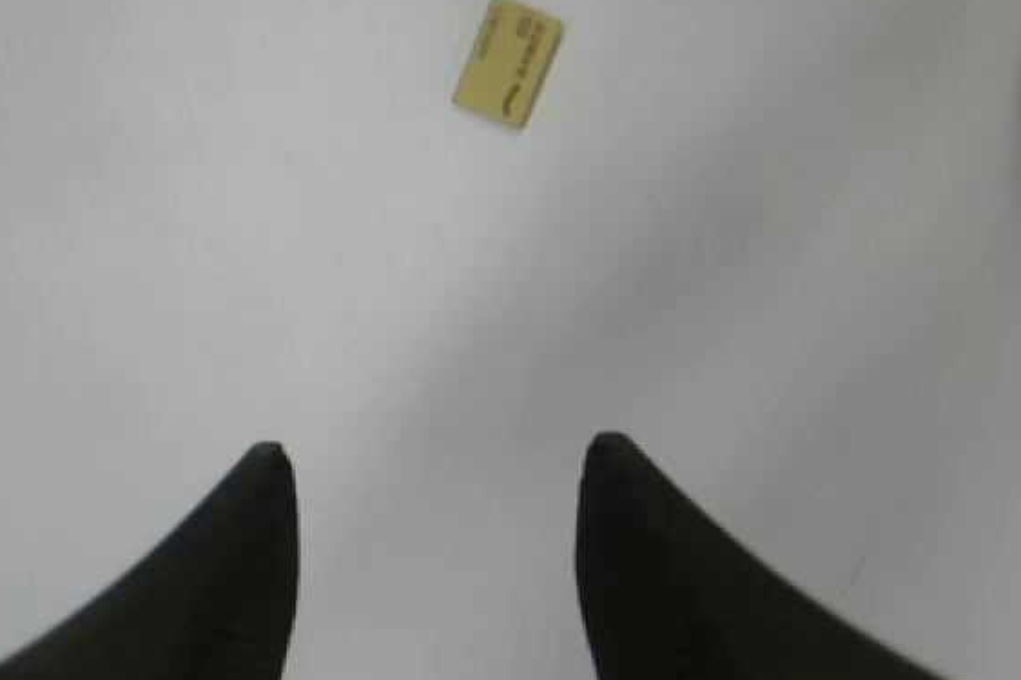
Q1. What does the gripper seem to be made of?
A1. Black plastic or rubber

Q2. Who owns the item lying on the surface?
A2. I can't tell from the photo who owns it.

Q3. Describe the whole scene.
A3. A small, yellowish rectangular item with dark printing lies near the top of a plain white or pale grey surface. Two dark gripper fingers reach in from the bottom of the view, with nothing held between them. Soft shadows fall across the surface.

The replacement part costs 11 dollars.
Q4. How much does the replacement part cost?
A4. The replacement part costs 11 dollars.

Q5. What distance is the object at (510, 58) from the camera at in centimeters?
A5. 24.6 cm

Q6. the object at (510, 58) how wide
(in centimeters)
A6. 2.2 cm

